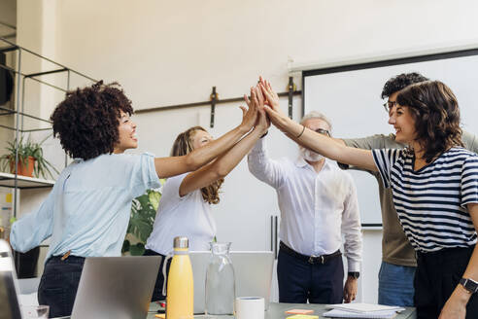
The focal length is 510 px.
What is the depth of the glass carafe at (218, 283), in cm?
140.6
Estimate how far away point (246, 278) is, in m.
1.574
